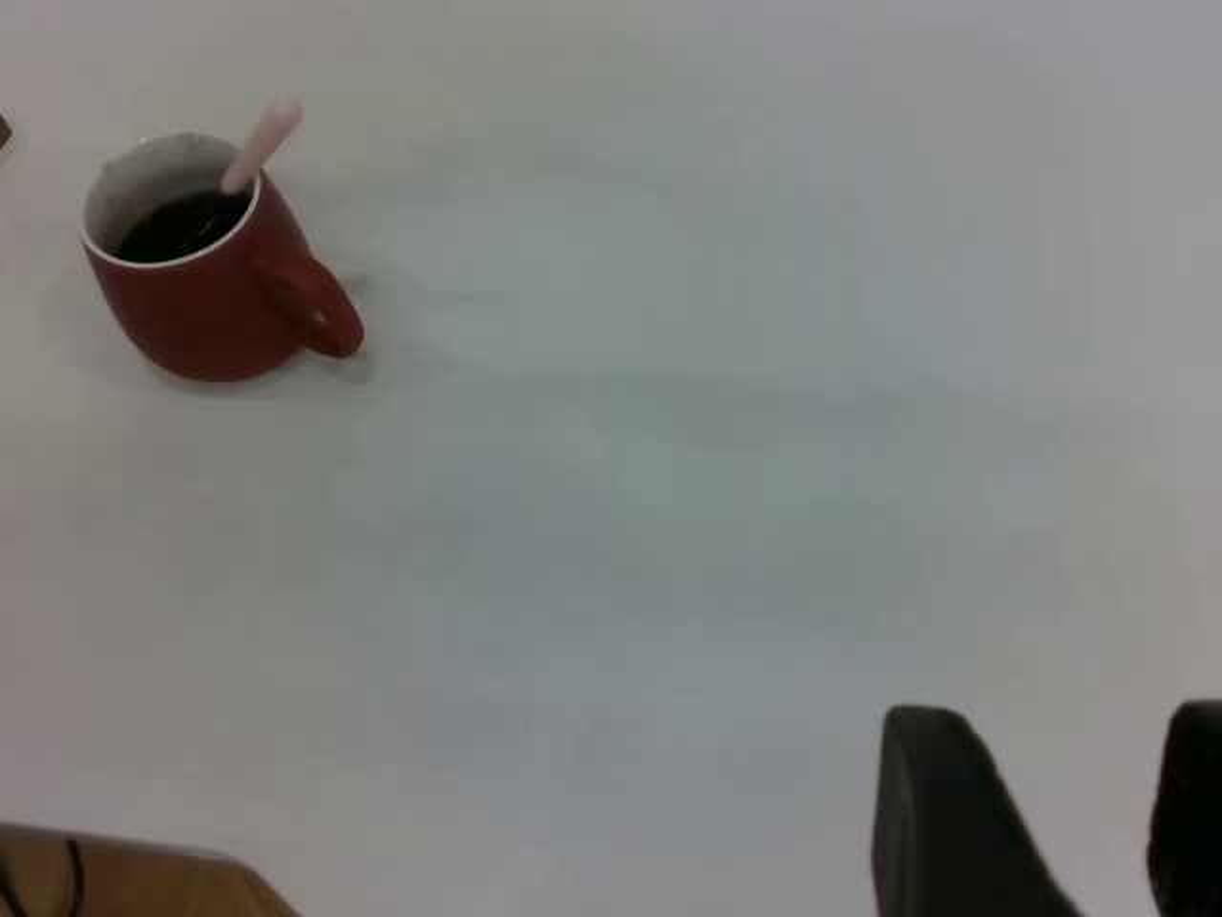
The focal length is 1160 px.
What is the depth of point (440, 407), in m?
0.57
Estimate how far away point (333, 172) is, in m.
0.65
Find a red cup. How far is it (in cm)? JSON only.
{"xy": [222, 314], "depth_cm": 54.4}
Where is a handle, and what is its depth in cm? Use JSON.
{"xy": [325, 316], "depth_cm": 55.5}
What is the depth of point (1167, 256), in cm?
61.1
